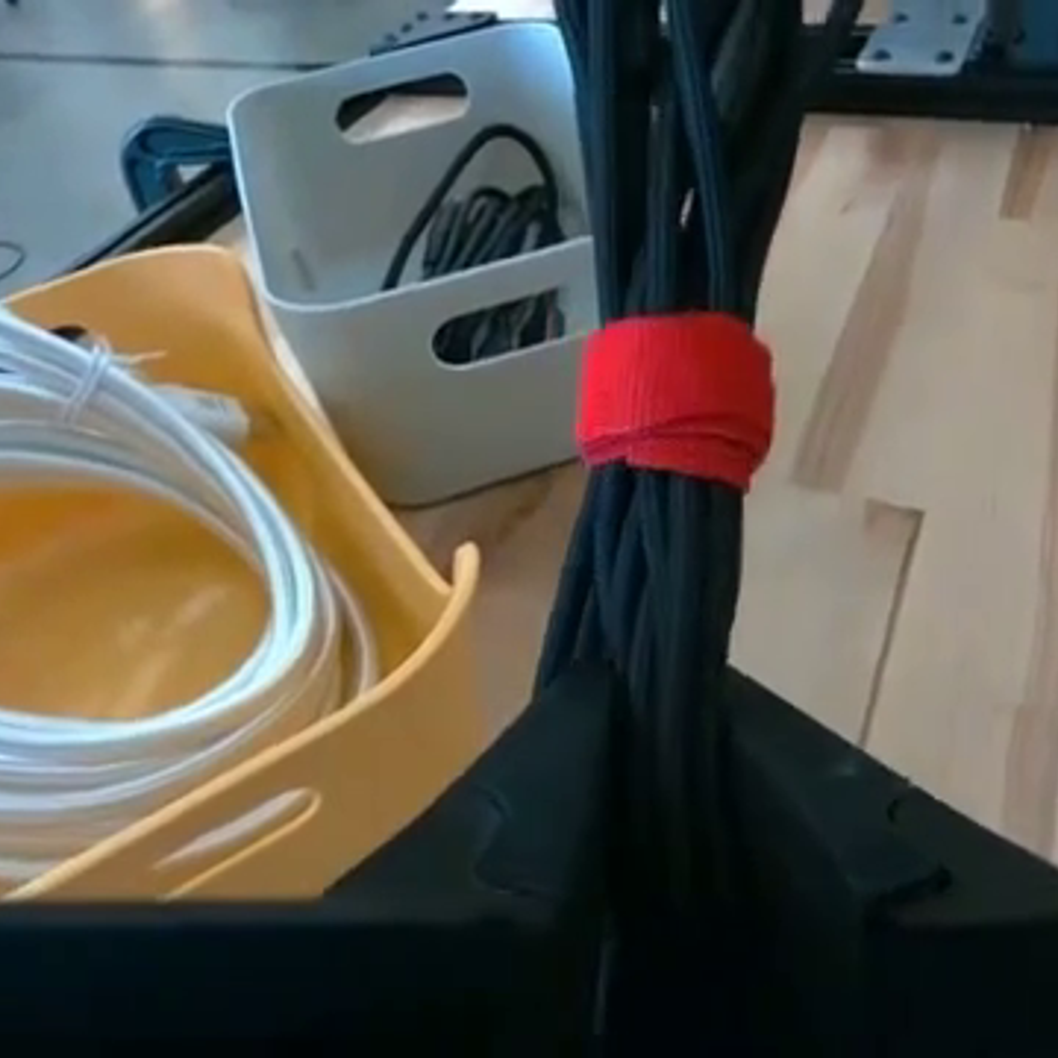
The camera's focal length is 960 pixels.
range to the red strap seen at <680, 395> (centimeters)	9
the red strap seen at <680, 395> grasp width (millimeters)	20
